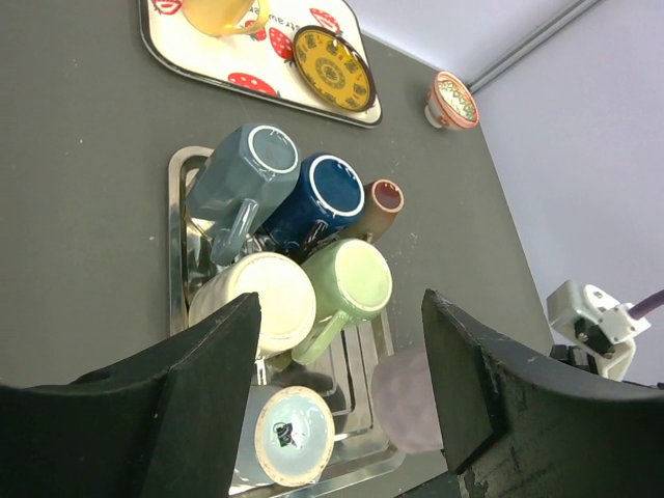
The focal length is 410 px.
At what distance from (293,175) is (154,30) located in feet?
0.836

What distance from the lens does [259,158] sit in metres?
0.335

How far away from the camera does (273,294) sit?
12.87 inches

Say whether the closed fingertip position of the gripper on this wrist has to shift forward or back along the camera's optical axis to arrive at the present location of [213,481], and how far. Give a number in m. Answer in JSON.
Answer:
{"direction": "back", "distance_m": 0.052}

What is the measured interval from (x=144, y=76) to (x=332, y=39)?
32.0cm

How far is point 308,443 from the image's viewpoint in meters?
0.296

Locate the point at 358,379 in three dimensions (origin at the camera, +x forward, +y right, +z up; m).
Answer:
(0.454, 0.024, -0.145)

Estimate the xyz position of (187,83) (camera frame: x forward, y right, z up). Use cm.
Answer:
(45.4, -16.9, 18.8)

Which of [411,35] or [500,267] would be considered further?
[411,35]

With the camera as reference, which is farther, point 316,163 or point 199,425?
point 316,163

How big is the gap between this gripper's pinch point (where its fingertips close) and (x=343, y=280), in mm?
223

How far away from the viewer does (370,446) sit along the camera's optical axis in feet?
1.420

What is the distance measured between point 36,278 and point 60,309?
0.030 meters

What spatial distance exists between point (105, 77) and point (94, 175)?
113mm

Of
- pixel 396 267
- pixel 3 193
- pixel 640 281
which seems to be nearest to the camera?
pixel 3 193

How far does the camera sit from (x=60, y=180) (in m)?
0.340

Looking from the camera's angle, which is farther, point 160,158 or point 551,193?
point 551,193

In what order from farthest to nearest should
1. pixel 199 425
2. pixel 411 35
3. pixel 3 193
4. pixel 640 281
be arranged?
pixel 411 35, pixel 640 281, pixel 3 193, pixel 199 425

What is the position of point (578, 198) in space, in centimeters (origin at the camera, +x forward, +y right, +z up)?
(78.5, 47.1, 10.0)

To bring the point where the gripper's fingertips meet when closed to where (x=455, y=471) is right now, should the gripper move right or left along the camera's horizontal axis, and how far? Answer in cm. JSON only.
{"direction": "right", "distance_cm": 3.0}

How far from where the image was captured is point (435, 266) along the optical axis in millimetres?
614

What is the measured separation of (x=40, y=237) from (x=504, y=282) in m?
0.671

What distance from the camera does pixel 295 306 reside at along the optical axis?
0.336 m

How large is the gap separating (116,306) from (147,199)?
0.347 ft

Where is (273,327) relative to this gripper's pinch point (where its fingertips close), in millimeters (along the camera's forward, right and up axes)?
(168, -51, -42)

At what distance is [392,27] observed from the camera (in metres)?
0.772

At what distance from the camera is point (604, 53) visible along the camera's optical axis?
758mm
